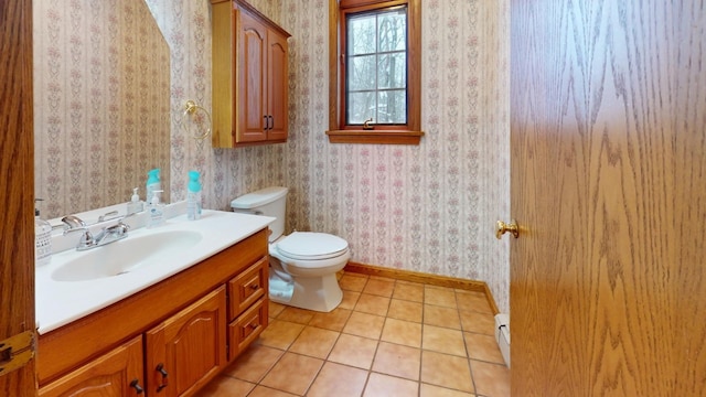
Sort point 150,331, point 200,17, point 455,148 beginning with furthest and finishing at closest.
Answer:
point 455,148 → point 200,17 → point 150,331

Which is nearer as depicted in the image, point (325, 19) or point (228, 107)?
point (228, 107)

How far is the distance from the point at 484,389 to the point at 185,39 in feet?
7.58

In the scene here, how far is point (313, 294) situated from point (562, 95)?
1.89m

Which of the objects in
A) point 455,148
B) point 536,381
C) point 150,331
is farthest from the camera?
point 455,148

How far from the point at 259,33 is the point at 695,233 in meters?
2.28

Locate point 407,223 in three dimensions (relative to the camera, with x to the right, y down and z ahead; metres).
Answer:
(0.43, 0.20, 2.55)

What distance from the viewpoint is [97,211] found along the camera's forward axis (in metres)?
1.33

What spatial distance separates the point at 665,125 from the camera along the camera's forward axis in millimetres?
339

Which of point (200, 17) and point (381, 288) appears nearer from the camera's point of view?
point (200, 17)

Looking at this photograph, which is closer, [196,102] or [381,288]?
[196,102]

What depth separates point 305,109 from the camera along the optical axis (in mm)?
2727

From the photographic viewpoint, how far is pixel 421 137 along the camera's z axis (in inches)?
96.0

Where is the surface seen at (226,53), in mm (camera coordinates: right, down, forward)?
(-738, -848, 1892)

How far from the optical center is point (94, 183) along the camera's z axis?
1.32m

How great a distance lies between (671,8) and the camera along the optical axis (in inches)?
13.0

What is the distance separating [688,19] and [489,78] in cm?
209

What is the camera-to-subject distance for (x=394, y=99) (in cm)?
255

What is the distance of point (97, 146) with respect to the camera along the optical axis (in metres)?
1.32

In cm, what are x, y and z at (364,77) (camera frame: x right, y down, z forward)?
(9, -98, 263)

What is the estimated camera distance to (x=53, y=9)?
3.74ft

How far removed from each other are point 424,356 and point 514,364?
85 centimetres

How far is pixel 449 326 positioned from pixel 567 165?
1.65 metres
